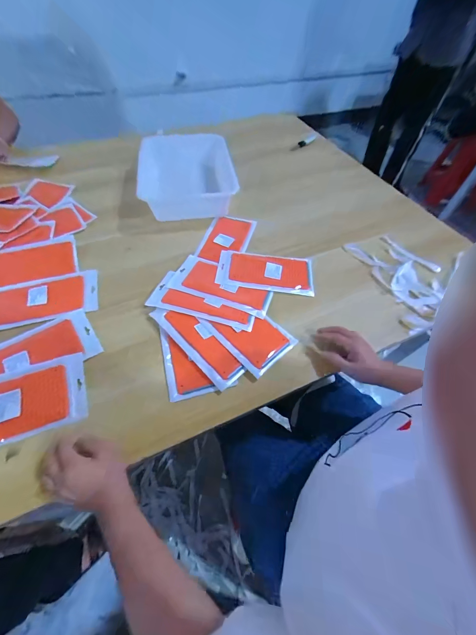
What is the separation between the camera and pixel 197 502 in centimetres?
93.3

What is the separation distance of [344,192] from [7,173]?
1134 mm

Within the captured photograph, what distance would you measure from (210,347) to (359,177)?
2.724 feet

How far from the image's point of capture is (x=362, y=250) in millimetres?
677

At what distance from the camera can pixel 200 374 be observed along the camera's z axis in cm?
48.8

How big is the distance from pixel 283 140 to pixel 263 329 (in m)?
0.898

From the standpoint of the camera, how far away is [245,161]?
3.183ft

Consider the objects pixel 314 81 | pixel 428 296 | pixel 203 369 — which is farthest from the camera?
pixel 314 81

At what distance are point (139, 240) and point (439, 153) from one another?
7.460ft

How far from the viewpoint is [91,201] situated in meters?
0.770

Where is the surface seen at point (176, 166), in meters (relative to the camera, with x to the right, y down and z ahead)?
(-0.224, -0.547, 0.930)

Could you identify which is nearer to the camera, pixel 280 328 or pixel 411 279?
pixel 280 328

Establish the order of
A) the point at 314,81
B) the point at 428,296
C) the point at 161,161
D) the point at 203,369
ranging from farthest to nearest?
the point at 314,81, the point at 161,161, the point at 428,296, the point at 203,369

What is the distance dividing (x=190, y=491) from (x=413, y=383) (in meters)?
0.879

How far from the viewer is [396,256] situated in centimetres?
67.2

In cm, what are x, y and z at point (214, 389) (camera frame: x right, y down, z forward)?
(-4.4, 13.3, 47.7)

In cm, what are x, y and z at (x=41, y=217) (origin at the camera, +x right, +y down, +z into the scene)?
(-52.6, -26.8, 68.6)

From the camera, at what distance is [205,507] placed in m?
0.925

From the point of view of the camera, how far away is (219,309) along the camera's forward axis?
1.843ft

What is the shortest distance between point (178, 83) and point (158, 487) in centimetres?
266.1

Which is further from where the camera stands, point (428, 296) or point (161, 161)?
point (161, 161)

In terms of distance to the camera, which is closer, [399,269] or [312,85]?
[399,269]

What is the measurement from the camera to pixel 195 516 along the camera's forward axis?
2.963 feet
